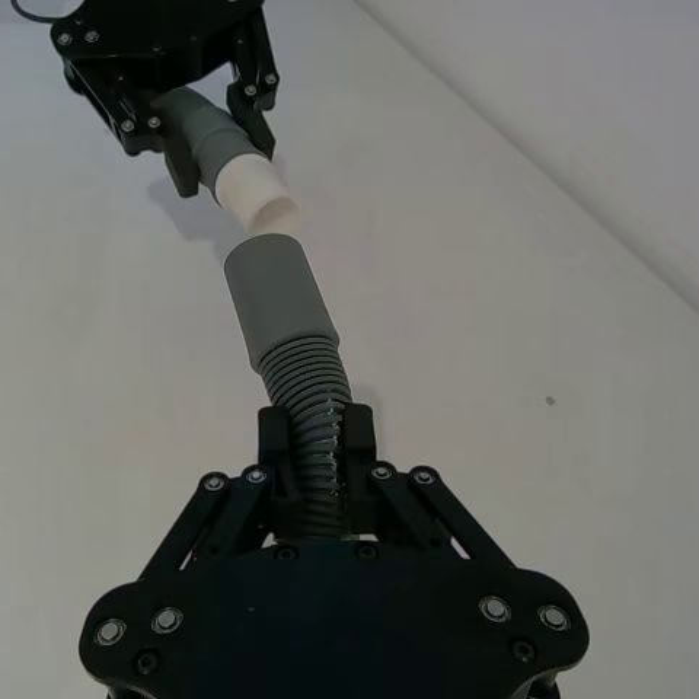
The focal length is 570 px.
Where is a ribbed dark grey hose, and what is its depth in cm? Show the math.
Location: (291, 338)
Opposite edges: (268, 394), (344, 374)
Apparent size = √((344 - 268)² + (394 - 374)²) = 79 px
Actual size ≈ 2.4 cm
Depth = focal length · actual size / apparent size = 570 · 2.4 / 79 = 17.3 cm
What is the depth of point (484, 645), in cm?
9.7
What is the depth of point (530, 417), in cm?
31.7
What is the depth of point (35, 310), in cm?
32.0
